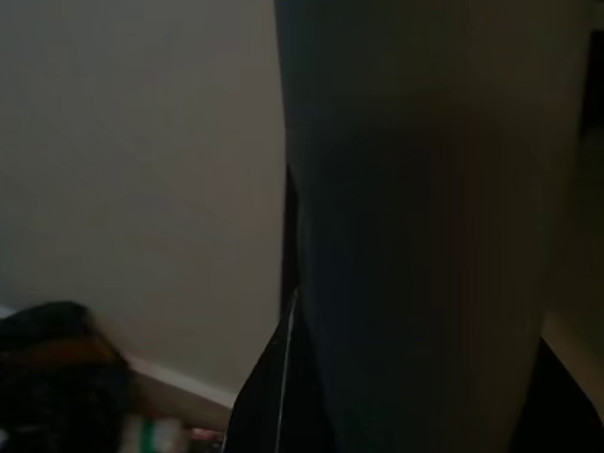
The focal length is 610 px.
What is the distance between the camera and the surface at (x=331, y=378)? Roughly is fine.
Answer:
0.07 m
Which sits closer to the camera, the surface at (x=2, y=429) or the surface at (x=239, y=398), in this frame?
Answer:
the surface at (x=239, y=398)
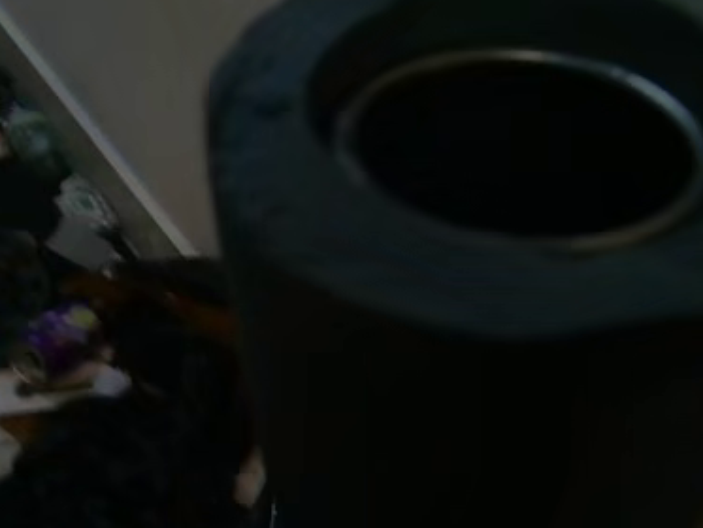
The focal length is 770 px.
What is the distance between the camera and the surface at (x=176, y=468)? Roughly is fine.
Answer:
0.45 m
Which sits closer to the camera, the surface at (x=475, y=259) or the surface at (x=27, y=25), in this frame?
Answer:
the surface at (x=475, y=259)
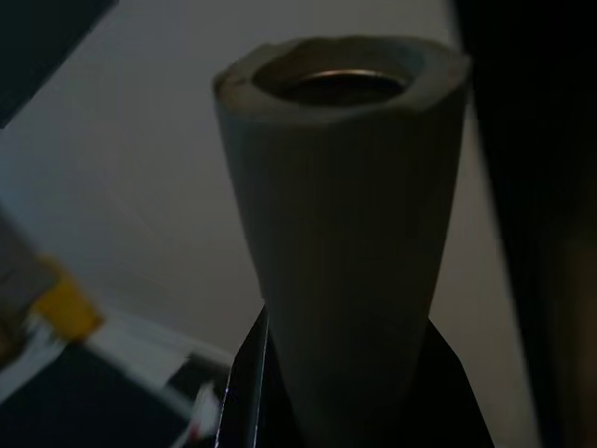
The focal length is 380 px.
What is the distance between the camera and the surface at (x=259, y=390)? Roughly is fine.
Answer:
0.06 m
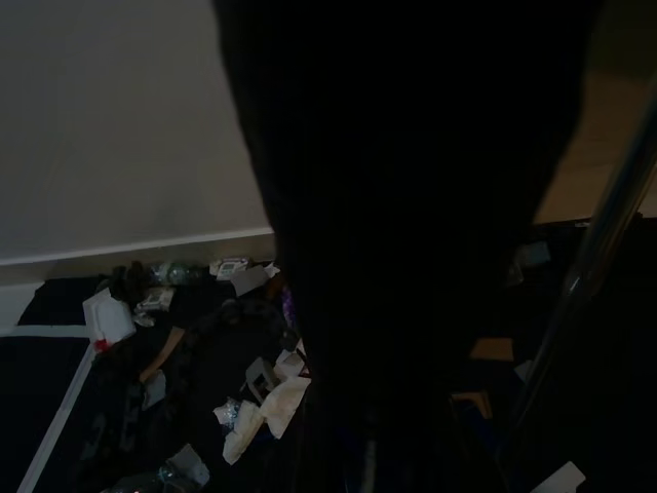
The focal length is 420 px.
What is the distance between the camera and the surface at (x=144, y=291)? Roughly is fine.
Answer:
0.60 m
